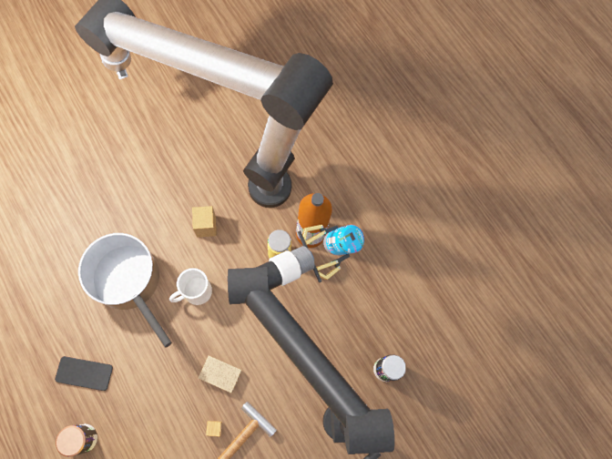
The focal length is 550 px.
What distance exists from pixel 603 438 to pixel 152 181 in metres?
1.495

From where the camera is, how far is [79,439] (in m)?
1.380

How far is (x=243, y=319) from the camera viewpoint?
159.9cm

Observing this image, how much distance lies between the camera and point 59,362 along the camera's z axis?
1.529 metres

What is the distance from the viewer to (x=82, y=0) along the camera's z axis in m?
1.893

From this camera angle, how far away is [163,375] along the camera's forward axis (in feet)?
5.058

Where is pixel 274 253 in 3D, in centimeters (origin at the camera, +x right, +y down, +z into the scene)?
(-8.8, 6.7, 153.9)

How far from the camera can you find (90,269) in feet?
5.183

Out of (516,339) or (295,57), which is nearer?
(295,57)

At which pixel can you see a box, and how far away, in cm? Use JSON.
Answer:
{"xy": [204, 221], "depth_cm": 158.9}

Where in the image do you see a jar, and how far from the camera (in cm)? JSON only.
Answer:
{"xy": [279, 243], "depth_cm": 151.8}

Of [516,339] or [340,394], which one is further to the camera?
[516,339]

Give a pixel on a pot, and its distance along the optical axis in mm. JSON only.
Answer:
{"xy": [122, 276], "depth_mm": 1614}

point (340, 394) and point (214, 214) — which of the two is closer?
point (340, 394)

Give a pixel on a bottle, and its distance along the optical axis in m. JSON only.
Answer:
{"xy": [312, 216], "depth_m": 1.430}

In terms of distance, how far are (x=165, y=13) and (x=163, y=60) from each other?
2.484 feet

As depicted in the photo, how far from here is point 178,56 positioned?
1.208 m

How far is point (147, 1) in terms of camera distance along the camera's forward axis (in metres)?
1.904

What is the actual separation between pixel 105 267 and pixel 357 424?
3.061 ft

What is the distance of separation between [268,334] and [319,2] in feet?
3.806

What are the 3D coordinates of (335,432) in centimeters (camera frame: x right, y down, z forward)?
(6.9, 47.6, 130.4)
